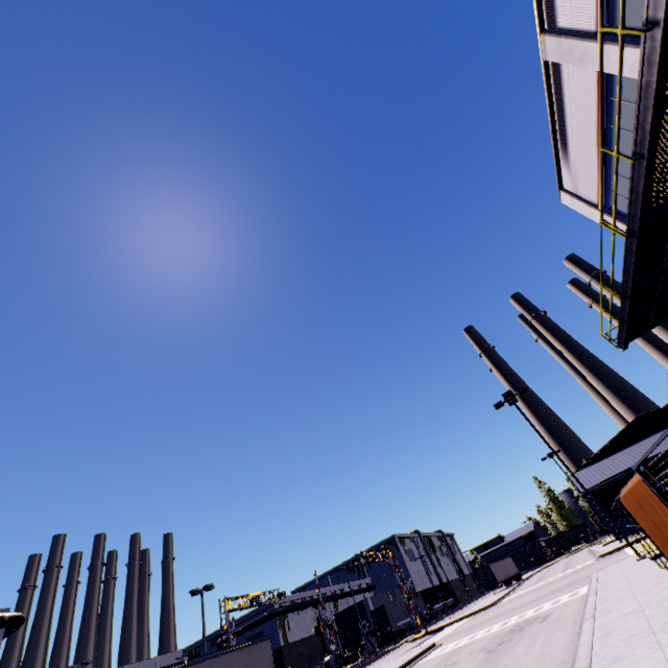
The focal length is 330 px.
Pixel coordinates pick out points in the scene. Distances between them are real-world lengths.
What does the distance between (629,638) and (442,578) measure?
87.9m

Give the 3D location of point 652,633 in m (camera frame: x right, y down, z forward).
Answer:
(6.16, 5.78, 6.45)

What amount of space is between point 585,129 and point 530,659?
750 inches

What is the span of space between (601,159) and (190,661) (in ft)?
79.6

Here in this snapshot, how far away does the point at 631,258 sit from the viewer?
11.1m

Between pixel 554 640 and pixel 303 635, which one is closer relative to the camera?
pixel 554 640

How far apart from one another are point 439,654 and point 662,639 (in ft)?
58.6

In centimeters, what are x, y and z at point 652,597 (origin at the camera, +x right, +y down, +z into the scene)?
(850, 703, 891)

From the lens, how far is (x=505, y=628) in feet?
56.3

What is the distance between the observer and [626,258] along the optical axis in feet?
37.3

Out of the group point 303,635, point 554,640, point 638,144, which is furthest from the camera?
point 303,635

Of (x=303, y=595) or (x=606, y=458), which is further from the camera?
(x=303, y=595)

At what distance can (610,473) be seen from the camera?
39.9 metres

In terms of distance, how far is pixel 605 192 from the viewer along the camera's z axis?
1554 cm

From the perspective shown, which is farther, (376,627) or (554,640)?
(376,627)

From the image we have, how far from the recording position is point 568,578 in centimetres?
2736

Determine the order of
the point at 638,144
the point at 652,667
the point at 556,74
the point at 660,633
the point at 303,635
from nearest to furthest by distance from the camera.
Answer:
the point at 652,667 < the point at 660,633 < the point at 638,144 < the point at 556,74 < the point at 303,635

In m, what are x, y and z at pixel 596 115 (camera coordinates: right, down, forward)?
(10.13, -8.43, 12.88)

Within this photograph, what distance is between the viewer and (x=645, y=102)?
7121 millimetres

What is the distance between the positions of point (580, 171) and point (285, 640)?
66.4 m

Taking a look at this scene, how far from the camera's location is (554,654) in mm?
9156

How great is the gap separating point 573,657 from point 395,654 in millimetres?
32687

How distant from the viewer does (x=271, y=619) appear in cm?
5225
